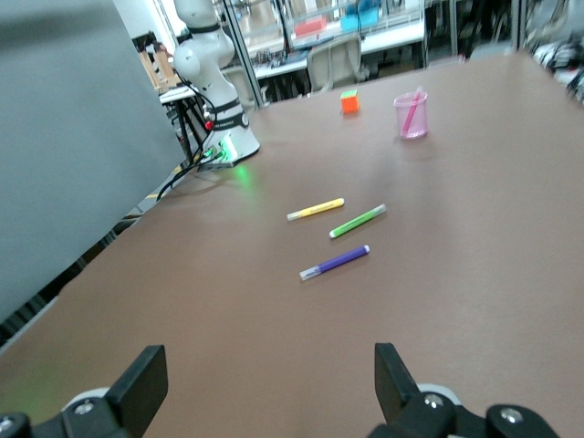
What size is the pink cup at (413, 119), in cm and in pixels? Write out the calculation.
True size ~ 12.7 cm
Endpoints: (409, 93), (416, 138)
Size in pixels = sqrt((416 - 409)**2 + (138 - 93)**2) = 46 px
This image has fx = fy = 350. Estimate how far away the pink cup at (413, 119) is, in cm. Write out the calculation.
Distance from the camera = focal length * true size / size in pixels = 350 * 12.7 / 46 = 96.6 cm
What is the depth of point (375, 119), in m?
1.21
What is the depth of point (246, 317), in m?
0.59
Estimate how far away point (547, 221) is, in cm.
57.6
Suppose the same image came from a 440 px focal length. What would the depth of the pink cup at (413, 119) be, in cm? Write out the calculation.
Distance from the camera = focal length * true size / size in pixels = 440 * 12.7 / 46 = 121.5 cm
